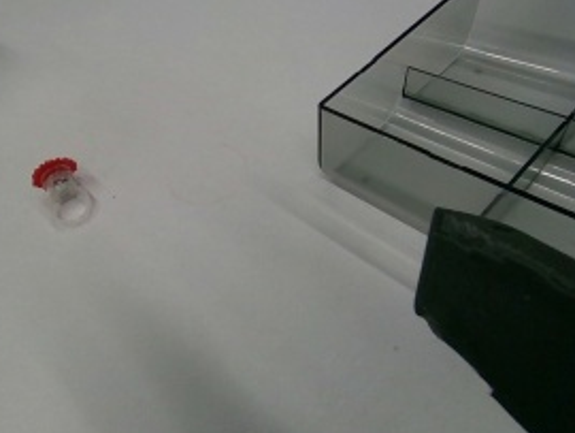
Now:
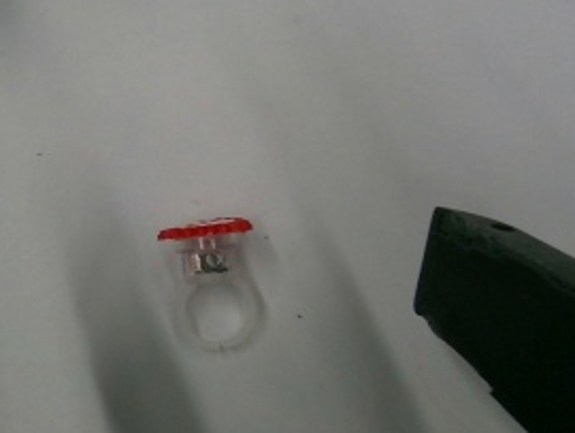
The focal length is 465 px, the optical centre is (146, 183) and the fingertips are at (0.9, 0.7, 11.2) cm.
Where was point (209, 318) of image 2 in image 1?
[69, 213]
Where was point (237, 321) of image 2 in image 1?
[82, 208]
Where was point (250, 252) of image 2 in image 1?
[83, 182]
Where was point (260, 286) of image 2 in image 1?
[91, 192]
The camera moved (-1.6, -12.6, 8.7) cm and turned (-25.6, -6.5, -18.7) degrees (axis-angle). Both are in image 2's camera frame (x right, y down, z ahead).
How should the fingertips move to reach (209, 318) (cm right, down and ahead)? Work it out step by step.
Same point in image 1: (69, 213)
Lens distortion: small
Without the rotation = (69, 213) rotated by (25.6, 6.5, 18.7) degrees = (148, -20)
Shift in y = -20 - 318 = -338 px
Pixels from centre = -20 - 183 = -203 px
Depth = (focal length * move down - pixels from centre * move ahead) / shift = (465 * (-12.6) - (-203) * 8.7) / (-338) = (-5859 - (-1766.1)) / (-338) = -4092.9 / (-338) = 12.1 cm
Right of the camera = (x - centre x) * depth / focal length = (209 - 146) * 12.1 / 465 = 1.6 cm
Down from the camera = (y - centre y) * depth / focal length = (318 - 183) * 12.1 / 465 = 3.5 cm
Offset = (right, down, depth) - fingertips = (1.6, 3.5, 12.1) - (0.9, 0.7, 11.2) = (0.7, 2.8, 0.9) cm
Between the fingers? no
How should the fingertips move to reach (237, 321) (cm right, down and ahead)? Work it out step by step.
Same point in image 1: (82, 208)
Lens distortion: small
Without the rotation = (82, 208) rotated by (25.6, 6.5, 18.7) degrees = (163, -21)
Shift in y = -21 - 321 = -342 px
Pixels from centre = -21 - 183 = -204 px
Depth = (focal length * move down - pixels from centre * move ahead) / shift = (465 * (-12.6) - (-204) * 8.7) / (-342) = (-5859 - (-1774.8)) / (-342) = -4084.2 / (-342) = 11.9 cm
Right of the camera = (x - centre x) * depth / focal length = (237 - 146) * 11.9 / 465 = 2.3 cm
Down from the camera = (y - centre y) * depth / focal length = (321 - 183) * 11.9 / 465 = 3.5 cm
Offset = (right, down, depth) - fingertips = (2.3, 3.5, 11.9) - (0.9, 0.7, 11.2) = (1.4, 2.8, 0.7) cm
Between the fingers? no
